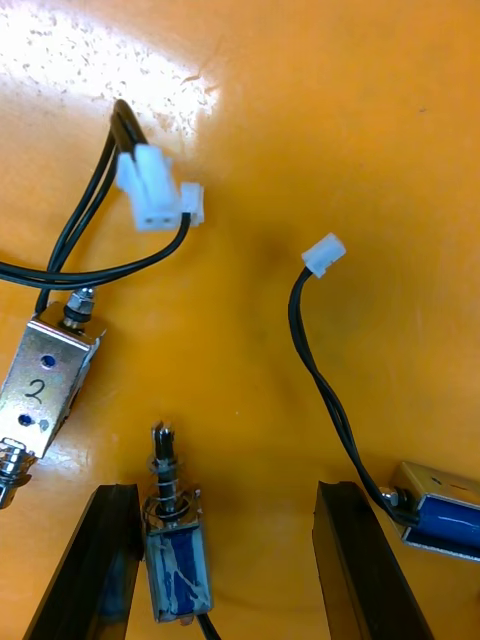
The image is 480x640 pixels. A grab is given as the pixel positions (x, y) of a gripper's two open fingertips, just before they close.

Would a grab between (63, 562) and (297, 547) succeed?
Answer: Yes

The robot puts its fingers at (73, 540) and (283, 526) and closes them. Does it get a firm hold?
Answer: Yes

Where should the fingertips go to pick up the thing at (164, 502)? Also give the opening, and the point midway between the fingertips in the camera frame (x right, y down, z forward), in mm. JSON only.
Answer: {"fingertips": [[103, 527], [245, 503]], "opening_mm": 39, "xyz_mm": [-15, 56, 106]}

